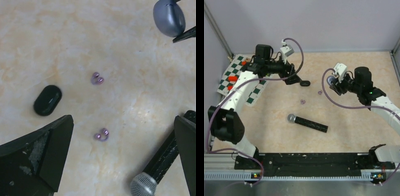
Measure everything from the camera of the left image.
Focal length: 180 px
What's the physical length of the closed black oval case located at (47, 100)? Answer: Maybe 6.5 cm.
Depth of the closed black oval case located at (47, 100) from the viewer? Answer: It's roughly 34.2 cm from the lens.
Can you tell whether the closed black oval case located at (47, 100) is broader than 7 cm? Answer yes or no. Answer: No.
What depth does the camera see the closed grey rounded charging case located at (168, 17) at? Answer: Estimated at 21.9 cm.
